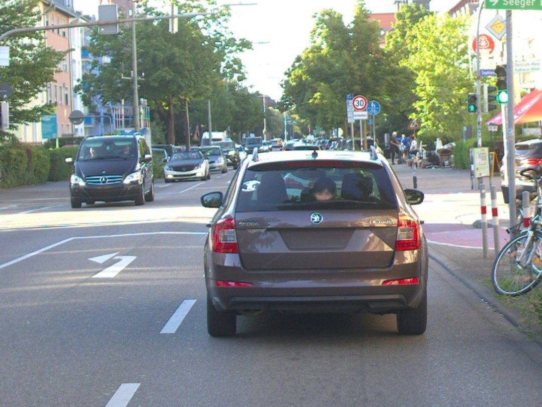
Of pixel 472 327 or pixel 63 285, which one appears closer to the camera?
pixel 472 327

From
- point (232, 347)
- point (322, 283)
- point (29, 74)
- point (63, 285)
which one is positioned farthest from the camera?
point (29, 74)

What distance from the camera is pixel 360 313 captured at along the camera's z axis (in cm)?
1236

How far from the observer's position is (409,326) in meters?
13.3

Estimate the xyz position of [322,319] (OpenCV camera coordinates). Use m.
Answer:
(0.37, 0.83, 12.51)

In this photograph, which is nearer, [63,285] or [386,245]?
[386,245]

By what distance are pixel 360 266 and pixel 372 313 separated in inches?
16.1

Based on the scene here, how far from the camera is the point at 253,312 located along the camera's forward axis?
12.4 meters

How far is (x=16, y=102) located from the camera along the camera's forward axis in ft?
177

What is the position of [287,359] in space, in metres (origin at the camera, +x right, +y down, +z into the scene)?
(0.12, 1.09, 12.19)

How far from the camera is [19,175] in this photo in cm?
6684

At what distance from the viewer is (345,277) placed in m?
12.2

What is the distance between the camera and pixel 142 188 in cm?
4462

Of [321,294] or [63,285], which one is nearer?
[321,294]

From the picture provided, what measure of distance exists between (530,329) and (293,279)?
108 inches

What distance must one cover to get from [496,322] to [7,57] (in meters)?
41.2

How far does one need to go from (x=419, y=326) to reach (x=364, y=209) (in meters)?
1.19

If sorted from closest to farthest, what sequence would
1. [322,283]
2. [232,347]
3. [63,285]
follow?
1. [322,283]
2. [232,347]
3. [63,285]

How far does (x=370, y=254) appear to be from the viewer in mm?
12353

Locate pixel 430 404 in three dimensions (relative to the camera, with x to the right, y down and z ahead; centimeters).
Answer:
(94, 118, 1019)

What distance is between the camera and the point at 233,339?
12897 mm

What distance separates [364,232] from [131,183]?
32.3 m

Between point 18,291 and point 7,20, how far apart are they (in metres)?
45.6
